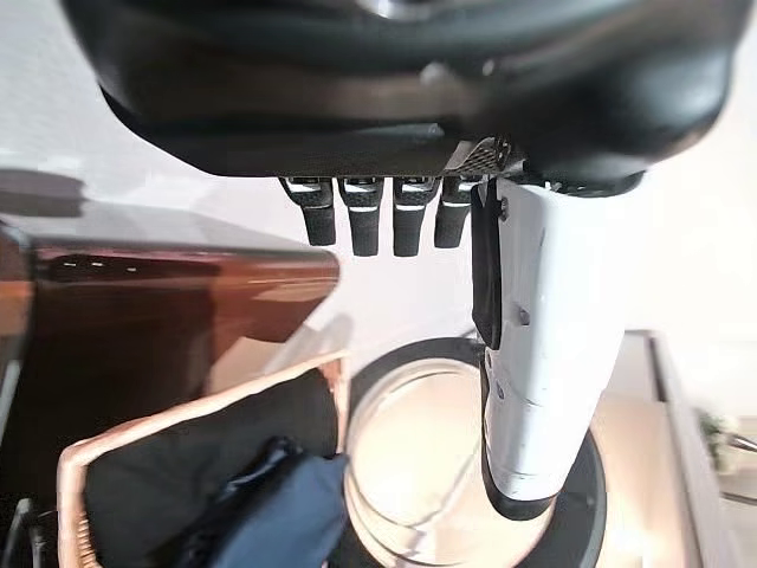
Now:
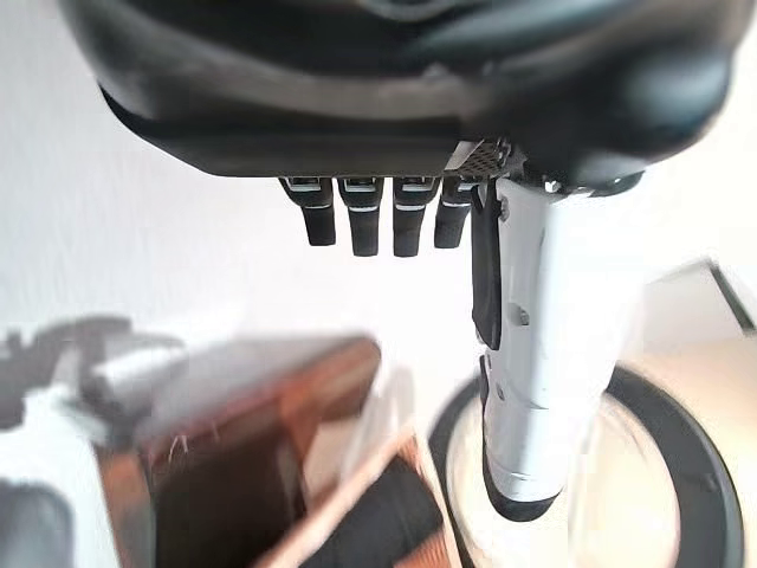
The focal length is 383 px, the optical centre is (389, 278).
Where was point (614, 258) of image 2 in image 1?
on the gripper
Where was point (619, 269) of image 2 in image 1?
on the gripper
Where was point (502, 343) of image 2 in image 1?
on the gripper
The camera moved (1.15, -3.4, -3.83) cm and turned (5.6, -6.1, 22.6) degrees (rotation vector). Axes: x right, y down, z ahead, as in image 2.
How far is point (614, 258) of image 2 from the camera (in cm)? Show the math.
In image 1: it moves with the camera, so can't triangulate
Estimated depth ~ 5.8 cm
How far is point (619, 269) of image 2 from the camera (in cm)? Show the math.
In image 1: it moves with the camera, so can't triangulate
Estimated depth ~ 5.9 cm
